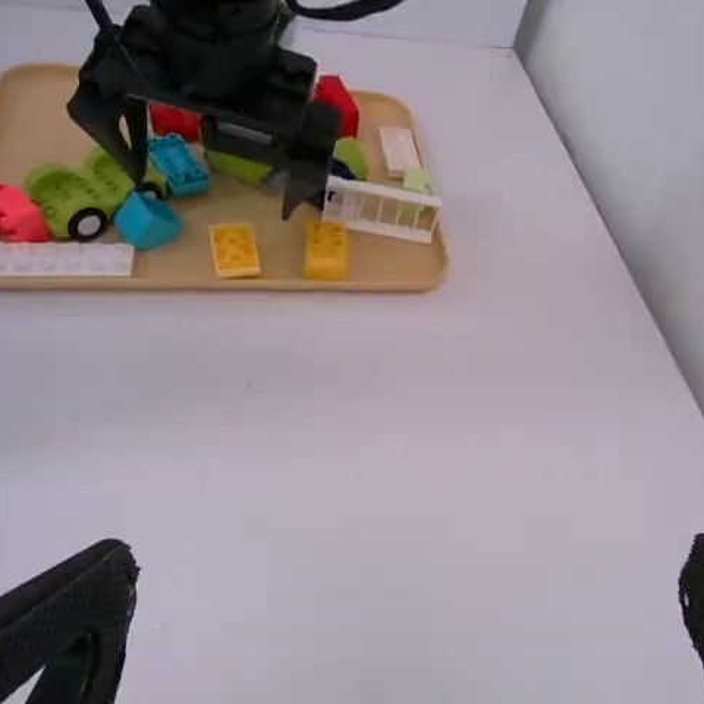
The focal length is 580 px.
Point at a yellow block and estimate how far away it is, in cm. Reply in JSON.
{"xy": [233, 241], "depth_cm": 43.8}
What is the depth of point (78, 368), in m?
0.379
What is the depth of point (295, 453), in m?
0.376
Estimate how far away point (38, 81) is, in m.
0.524
